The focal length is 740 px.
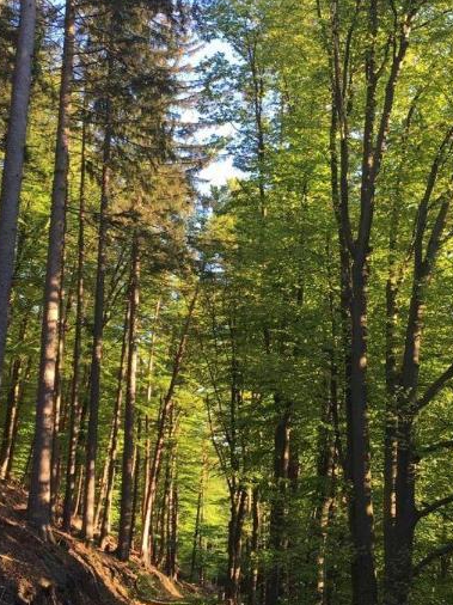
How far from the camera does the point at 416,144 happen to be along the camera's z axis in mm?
12061

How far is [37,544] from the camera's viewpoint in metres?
14.4

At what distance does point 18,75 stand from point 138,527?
3973cm

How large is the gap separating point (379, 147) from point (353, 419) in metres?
4.43

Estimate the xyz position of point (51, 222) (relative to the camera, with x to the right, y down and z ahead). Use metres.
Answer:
(-3.66, -1.68, 15.73)

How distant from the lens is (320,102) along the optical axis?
49.8 ft

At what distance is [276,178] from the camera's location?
17861 millimetres

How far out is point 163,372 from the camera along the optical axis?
31.4m

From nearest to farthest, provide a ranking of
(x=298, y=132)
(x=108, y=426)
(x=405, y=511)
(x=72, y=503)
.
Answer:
(x=405, y=511)
(x=298, y=132)
(x=72, y=503)
(x=108, y=426)

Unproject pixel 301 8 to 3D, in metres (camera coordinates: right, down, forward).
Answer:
(1.62, -6.31, 15.58)

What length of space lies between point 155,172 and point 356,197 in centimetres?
617

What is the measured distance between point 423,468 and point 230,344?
1058 centimetres

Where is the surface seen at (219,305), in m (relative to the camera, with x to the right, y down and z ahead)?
(-0.22, 0.07, 23.42)

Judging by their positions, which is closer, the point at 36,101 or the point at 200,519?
the point at 36,101

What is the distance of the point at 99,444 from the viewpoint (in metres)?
34.1

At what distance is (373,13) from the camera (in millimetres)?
11676

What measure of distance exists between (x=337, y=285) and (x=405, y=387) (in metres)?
3.09

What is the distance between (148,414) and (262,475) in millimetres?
13995

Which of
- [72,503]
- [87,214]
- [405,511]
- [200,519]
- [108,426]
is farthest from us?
[200,519]

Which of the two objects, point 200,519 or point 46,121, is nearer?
point 46,121

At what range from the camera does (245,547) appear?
31.4 meters

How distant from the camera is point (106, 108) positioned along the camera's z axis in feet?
57.8

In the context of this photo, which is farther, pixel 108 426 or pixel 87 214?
pixel 108 426
